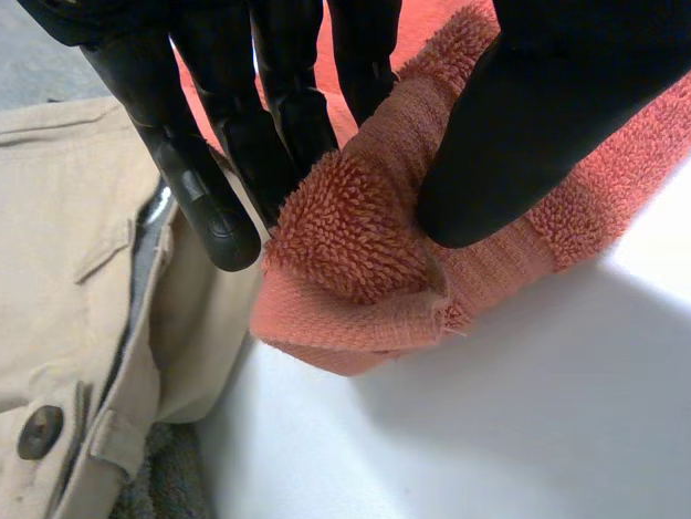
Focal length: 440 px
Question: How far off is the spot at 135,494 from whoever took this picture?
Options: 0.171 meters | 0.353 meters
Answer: 0.171 meters

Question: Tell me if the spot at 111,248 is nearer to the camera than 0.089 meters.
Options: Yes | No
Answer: No

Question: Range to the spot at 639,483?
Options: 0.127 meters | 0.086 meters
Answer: 0.127 meters

